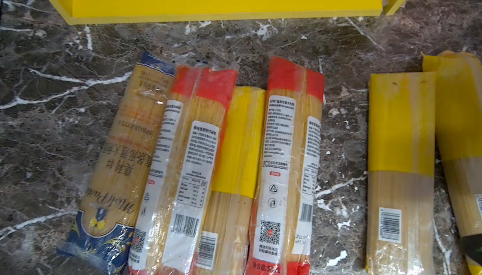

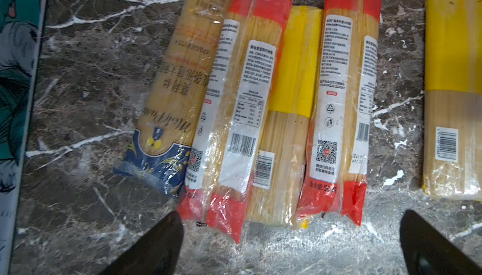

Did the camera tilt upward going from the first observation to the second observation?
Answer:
no
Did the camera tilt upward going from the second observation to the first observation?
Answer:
yes
